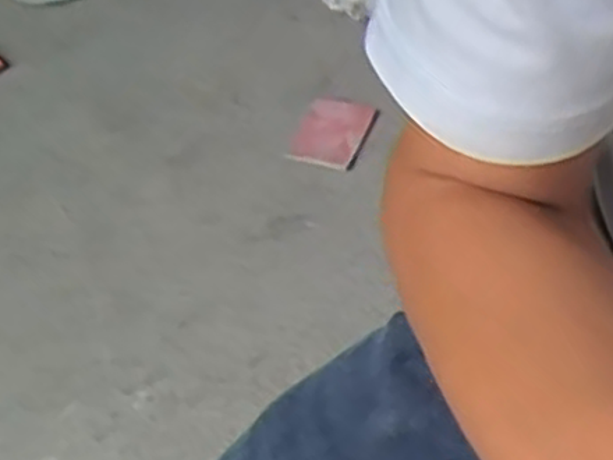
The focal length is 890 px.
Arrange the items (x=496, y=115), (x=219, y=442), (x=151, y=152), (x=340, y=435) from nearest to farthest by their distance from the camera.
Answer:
(x=496, y=115) → (x=340, y=435) → (x=219, y=442) → (x=151, y=152)

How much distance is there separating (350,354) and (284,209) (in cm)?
48.9

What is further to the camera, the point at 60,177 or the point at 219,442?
the point at 60,177

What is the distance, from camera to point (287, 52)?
1.23 meters

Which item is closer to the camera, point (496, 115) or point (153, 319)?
point (496, 115)

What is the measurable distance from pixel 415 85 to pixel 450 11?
1.43 inches

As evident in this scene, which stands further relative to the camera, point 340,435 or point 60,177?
point 60,177

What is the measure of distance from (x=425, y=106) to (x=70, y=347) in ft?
1.92

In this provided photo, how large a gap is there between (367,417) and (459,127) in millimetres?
167

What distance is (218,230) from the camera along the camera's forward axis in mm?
931

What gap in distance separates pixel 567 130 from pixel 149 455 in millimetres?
544

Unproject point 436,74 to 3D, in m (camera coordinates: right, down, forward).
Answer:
(0.045, -0.054, 0.307)

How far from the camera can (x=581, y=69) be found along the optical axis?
27.8 cm

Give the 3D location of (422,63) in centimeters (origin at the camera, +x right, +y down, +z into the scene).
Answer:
(4.1, -5.9, 31.2)

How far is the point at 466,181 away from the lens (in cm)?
32.6

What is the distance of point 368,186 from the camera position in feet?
3.17

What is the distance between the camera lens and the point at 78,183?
0.91 m

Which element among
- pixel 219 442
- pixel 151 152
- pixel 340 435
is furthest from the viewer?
pixel 151 152

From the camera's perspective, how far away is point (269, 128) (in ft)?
3.78

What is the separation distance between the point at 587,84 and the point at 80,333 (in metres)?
0.64

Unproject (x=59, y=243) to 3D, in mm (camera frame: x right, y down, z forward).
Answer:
(-235, 13, 892)

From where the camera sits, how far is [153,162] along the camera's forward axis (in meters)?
1.00

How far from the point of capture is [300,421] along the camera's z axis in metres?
0.44
